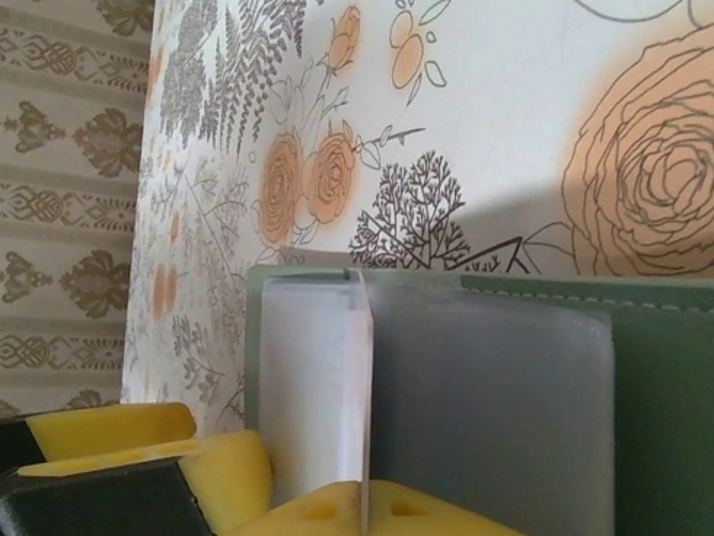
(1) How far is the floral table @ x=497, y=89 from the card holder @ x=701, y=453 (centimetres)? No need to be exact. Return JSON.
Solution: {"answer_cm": 7}
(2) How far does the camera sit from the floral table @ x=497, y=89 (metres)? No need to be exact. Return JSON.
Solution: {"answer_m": 0.11}
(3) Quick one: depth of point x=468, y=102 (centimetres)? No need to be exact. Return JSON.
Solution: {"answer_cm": 11}
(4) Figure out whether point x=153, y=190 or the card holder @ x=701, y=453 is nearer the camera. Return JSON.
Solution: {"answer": "card holder @ x=701, y=453"}
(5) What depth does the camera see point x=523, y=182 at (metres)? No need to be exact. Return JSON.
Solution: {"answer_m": 0.10}
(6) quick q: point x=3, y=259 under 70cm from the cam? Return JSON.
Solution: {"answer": true}
